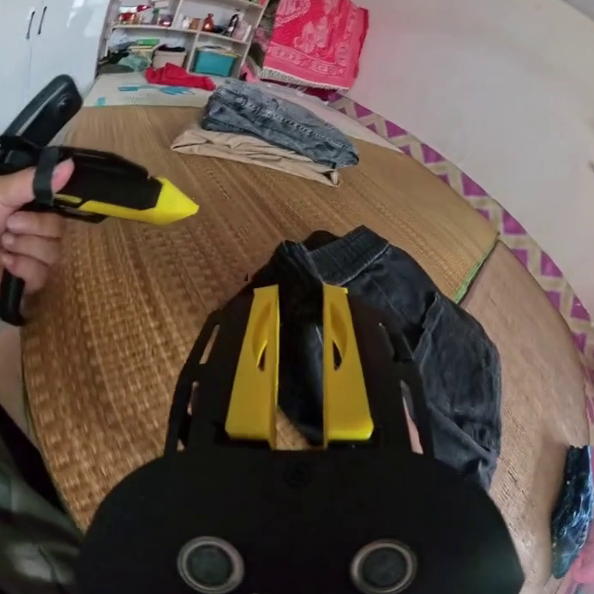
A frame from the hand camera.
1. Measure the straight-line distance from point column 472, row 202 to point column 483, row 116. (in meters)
approximately 1.10 m
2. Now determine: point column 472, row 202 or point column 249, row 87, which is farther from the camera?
point column 472, row 202
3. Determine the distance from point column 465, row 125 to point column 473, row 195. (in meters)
approximately 0.88 m
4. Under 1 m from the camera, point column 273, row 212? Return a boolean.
true
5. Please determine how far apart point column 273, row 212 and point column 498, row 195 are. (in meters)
approximately 2.97 m
